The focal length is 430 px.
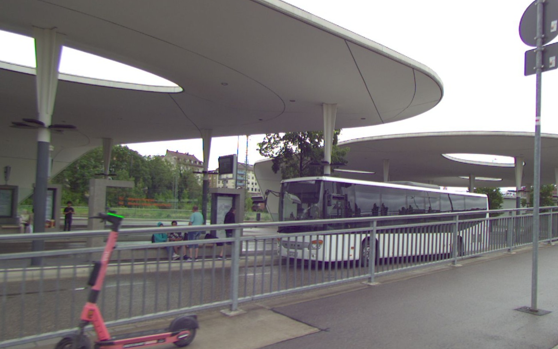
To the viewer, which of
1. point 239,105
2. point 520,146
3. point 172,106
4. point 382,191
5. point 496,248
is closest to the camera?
point 496,248

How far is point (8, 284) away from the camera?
10372mm

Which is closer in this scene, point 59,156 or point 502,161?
point 59,156

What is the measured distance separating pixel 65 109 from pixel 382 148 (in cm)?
2275

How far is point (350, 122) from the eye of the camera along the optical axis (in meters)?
24.3

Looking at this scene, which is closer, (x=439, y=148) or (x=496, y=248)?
(x=496, y=248)

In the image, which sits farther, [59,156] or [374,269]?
[59,156]

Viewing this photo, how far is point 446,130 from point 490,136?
317 cm

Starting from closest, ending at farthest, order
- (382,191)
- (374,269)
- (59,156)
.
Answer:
(374,269) < (382,191) < (59,156)

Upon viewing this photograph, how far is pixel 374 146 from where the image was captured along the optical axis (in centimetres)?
3483

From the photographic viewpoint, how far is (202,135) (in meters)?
27.7

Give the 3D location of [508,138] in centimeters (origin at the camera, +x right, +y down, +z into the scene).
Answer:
(1626, -246, 2939)

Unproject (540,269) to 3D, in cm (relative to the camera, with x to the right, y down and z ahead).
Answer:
(471, 165, 733)

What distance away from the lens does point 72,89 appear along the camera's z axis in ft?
70.8

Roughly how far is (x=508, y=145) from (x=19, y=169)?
41147mm

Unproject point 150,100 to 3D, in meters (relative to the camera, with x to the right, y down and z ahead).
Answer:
(-6.69, -3.67, 22.86)

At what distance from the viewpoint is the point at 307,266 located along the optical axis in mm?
14562

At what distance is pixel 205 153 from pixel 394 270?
1697 centimetres

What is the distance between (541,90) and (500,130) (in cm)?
2663

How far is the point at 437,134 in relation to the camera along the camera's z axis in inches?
1180

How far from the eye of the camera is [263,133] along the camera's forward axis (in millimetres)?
28792

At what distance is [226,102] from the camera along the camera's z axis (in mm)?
21352

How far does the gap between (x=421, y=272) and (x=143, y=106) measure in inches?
661
